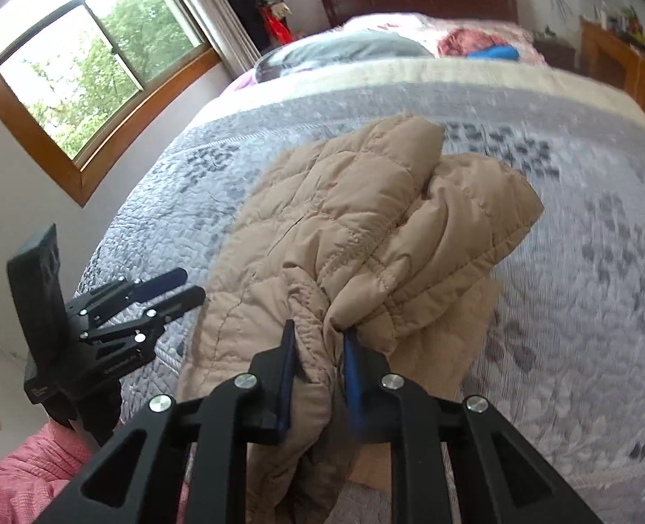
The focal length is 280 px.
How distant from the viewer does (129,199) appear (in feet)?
2.219

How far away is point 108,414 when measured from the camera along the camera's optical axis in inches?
6.53

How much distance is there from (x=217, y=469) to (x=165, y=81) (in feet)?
6.584

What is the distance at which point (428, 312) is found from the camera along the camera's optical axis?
0.435ft

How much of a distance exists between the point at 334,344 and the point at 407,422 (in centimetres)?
5.6

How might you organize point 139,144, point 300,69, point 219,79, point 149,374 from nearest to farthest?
point 149,374 → point 300,69 → point 139,144 → point 219,79

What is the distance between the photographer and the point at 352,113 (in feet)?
1.598

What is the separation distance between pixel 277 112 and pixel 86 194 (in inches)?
45.98

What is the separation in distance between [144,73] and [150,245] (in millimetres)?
1569

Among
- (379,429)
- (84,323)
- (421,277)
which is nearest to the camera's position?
(379,429)

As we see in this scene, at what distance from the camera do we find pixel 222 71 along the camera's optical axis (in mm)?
1614

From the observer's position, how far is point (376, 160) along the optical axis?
0.504ft

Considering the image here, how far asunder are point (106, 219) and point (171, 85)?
3.059ft

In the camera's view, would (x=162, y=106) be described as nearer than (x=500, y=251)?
No

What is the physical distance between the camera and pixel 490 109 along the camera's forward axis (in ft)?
1.239

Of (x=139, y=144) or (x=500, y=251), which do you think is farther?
(x=139, y=144)

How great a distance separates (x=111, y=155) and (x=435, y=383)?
165.2 centimetres

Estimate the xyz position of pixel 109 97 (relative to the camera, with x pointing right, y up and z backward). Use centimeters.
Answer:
(-122.5, 94.4, -102.9)

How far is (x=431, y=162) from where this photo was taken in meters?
0.150

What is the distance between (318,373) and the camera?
0.352 feet

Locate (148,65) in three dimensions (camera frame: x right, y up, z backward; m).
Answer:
(-1.126, 1.274, -1.194)

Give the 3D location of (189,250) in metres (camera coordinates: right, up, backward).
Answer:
(-0.227, 0.020, -0.436)

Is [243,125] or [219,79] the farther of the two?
[219,79]
